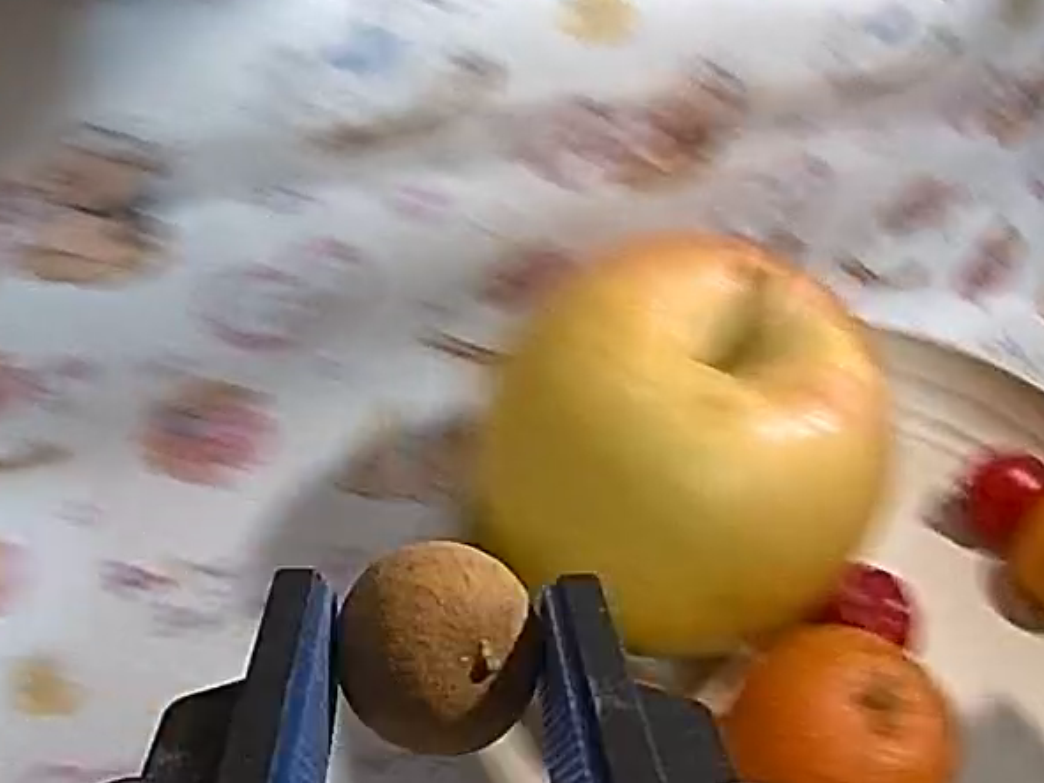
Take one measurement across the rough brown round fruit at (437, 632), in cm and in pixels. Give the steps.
Actual size ≈ 2.4 cm
Edges: (437, 541), (437, 755)
Apparent size = 755 - 541 = 214 px
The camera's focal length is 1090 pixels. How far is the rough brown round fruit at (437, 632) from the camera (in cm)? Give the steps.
Distance from the camera = focal length * actual size / apparent size = 1090 * 2.4 / 214 = 12.2 cm
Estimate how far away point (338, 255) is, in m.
0.232
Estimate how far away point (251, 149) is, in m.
0.208
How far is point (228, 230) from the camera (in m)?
0.218
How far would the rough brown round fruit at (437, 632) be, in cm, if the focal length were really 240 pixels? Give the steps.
Distance from the camera = focal length * actual size / apparent size = 240 * 2.4 / 214 = 2.7 cm
